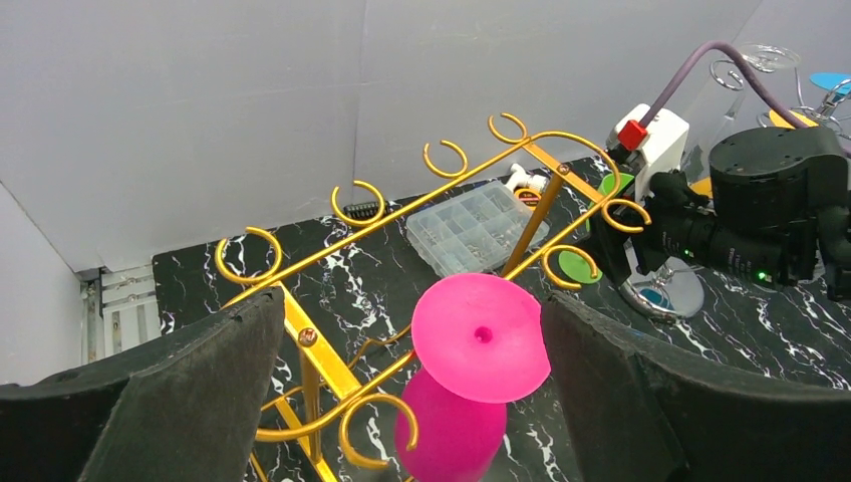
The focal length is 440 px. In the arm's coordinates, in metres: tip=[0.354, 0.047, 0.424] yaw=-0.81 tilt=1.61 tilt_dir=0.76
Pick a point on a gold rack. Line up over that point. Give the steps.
Gold rack: at (335, 379)
Where the gripper would land: below the image
Error right in the image ≈ -0.026 m
Error up in the image ≈ 0.005 m
Image right, in the arm's axes = (cos(yaw), sin(yaw)) = (cos(-0.81), sin(-0.81)) = (0.689, -0.724)
Image up, in the arm's axes = (-sin(yaw), cos(yaw)) = (0.724, 0.689)
Move = error right × image right + error up × image up = -0.026 × (0.689, -0.724) + 0.005 × (0.724, 0.689) = (-0.014, 0.022) m
Goal = tip + move = (0.354, 0.047) + (-0.014, 0.022) = (0.340, 0.069) m
Length of the move = √((-0.014)² + 0.022²) = 0.026 m
Lined up before the move (within 0.02 m)? 0.026 ≥ 0.02, so no
